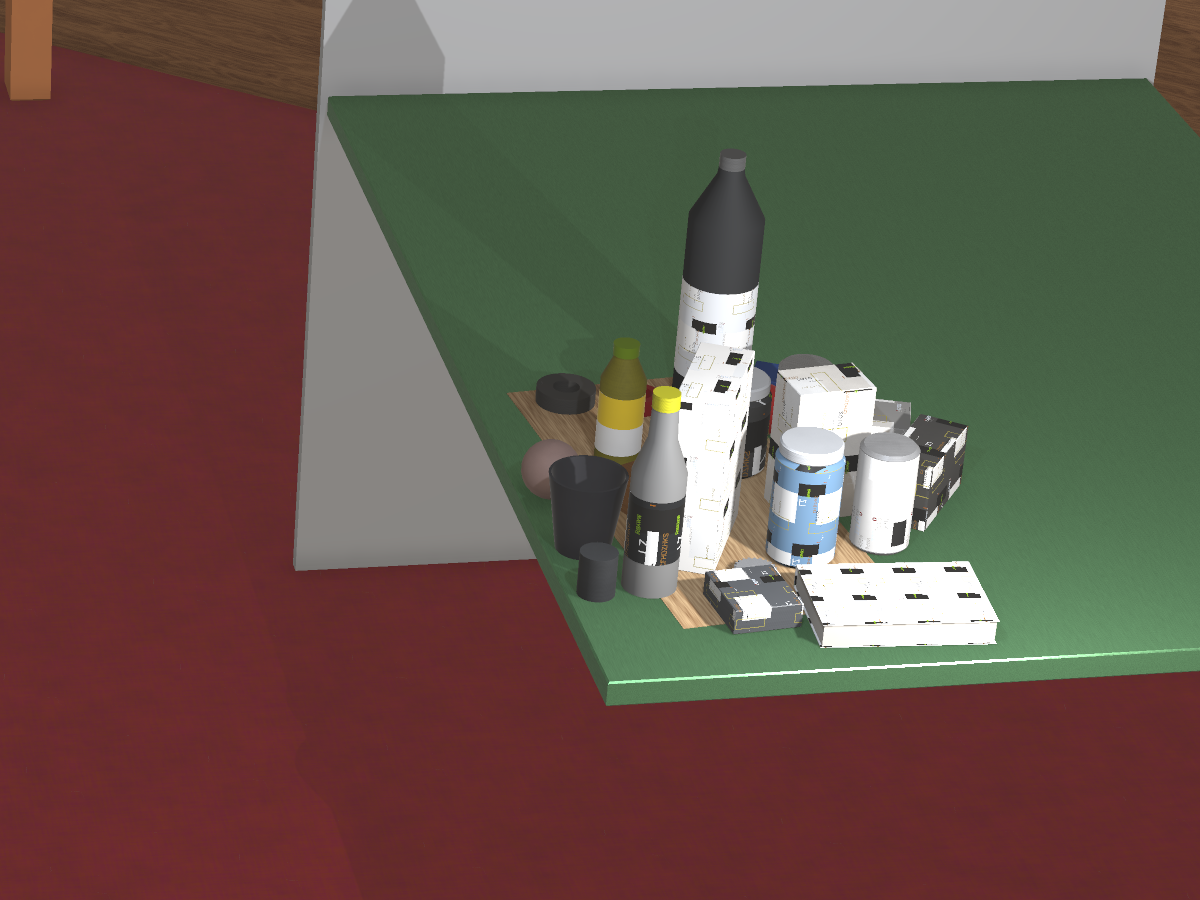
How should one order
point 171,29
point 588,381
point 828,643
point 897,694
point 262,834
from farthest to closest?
1. point 171,29
2. point 897,694
3. point 262,834
4. point 588,381
5. point 828,643

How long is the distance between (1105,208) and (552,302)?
2.709 ft

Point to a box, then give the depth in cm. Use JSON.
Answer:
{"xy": [753, 599], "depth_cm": 456.9}

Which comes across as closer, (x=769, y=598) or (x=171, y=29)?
(x=769, y=598)

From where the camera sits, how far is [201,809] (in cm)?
551.9

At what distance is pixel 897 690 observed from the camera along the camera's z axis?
233.42 inches

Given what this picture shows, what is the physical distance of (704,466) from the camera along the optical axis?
15.126 ft

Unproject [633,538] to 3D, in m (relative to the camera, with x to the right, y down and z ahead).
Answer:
(0.036, 0.094, 4.589)

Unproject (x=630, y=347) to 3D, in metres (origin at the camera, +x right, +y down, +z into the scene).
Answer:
(0.034, -0.114, 4.822)

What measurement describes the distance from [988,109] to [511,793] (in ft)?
3.79

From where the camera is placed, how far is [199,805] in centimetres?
552.8

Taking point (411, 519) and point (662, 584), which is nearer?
point (662, 584)

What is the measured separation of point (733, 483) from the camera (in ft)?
15.46

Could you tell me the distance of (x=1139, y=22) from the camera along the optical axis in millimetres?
6014

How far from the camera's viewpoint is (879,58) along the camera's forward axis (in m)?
5.94

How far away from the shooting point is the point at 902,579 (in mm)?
4635

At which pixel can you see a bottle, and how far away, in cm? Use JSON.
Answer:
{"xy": [621, 404], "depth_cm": 483.7}

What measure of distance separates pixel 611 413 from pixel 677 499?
30.2cm

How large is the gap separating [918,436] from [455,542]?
4.665 ft
